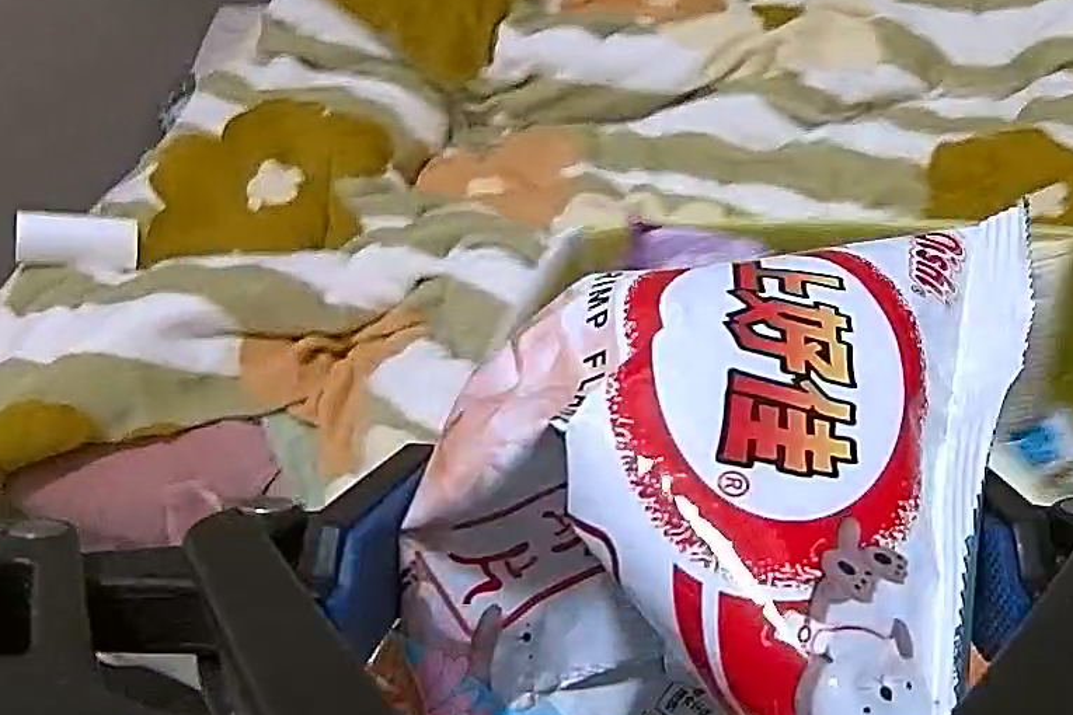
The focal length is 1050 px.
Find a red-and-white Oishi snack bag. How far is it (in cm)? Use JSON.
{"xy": [777, 442], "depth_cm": 11.8}
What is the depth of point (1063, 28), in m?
1.082
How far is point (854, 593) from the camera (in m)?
0.109
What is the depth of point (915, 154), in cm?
97.8
